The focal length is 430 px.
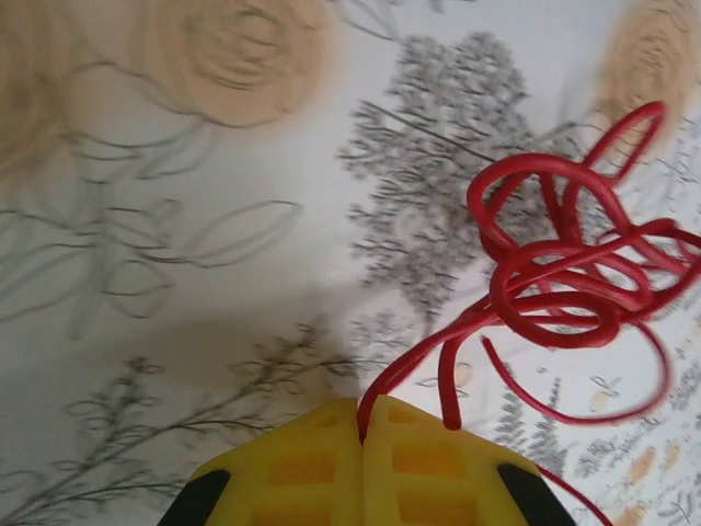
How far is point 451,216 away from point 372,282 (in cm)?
2.3

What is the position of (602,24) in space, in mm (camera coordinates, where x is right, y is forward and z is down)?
(57, 97, -55)

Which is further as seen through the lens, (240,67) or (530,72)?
(530,72)

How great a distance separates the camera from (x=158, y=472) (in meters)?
0.079

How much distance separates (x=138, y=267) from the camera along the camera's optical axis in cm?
6.7

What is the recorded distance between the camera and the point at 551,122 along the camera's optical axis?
0.098 meters

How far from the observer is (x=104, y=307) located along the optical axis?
66 mm

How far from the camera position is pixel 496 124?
9.1 centimetres

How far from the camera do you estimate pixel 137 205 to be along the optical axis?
0.211 ft

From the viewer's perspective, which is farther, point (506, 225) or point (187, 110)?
point (506, 225)

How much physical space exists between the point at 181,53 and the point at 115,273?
0.113ft

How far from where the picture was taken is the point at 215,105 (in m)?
0.065

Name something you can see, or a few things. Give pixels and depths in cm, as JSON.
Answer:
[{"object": "table", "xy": [220, 329], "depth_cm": 7.6}]

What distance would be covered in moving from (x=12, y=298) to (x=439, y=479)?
0.066m

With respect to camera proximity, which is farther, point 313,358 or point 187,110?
point 313,358

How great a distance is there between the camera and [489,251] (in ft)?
0.323

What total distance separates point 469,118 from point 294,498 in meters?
0.076

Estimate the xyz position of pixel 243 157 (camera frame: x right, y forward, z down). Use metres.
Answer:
(-0.018, 0.069, -0.017)
